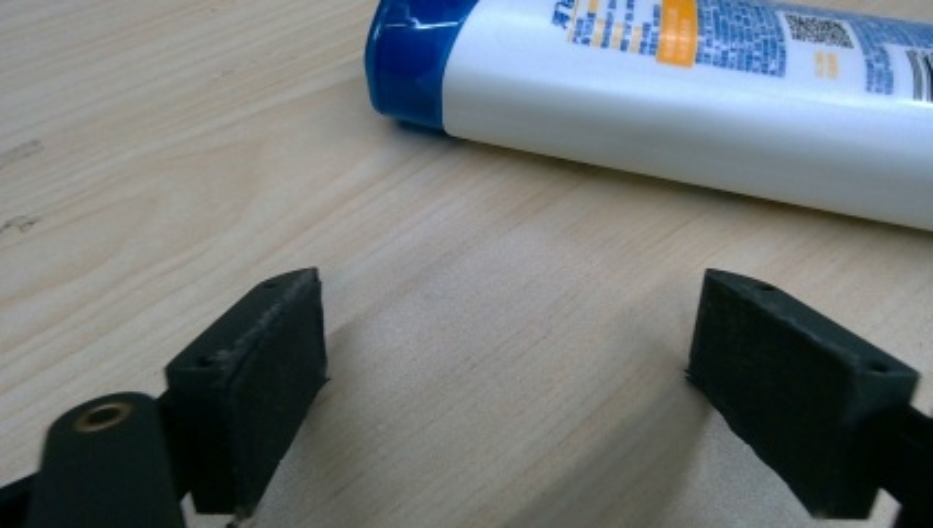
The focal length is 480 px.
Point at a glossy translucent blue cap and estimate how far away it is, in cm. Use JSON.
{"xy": [416, 25], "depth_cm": 11.3}
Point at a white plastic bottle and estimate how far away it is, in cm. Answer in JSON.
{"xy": [755, 97], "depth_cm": 10.4}
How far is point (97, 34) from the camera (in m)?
0.158
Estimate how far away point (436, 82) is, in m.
0.115
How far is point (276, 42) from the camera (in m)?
0.156
